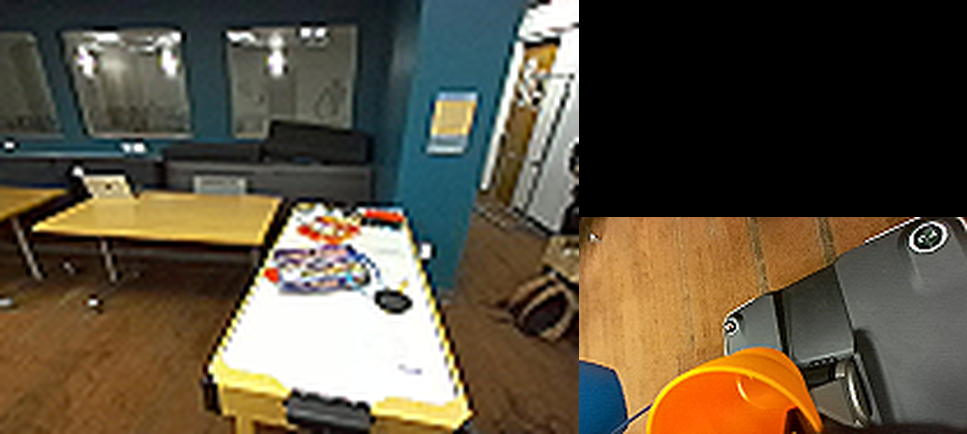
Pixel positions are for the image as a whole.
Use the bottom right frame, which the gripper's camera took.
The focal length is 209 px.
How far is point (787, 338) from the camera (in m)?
0.59
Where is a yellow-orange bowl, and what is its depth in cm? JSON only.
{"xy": [732, 396], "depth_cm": 18.5}
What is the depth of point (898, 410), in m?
0.38
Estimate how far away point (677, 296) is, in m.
1.36
